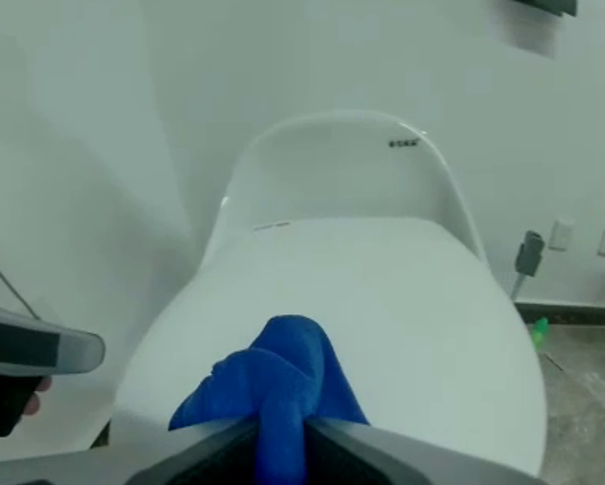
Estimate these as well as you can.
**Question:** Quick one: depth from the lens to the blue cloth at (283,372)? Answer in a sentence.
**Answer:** From the viewpoint of this photo, the blue cloth at (283,372) is 9.8 cm away.

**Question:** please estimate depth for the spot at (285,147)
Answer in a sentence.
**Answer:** The spot at (285,147) appears at a camera distance of 42.5 cm.

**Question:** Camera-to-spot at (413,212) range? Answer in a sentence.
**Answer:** Looking through the camera, the spot at (413,212) is about 39.1 cm away.

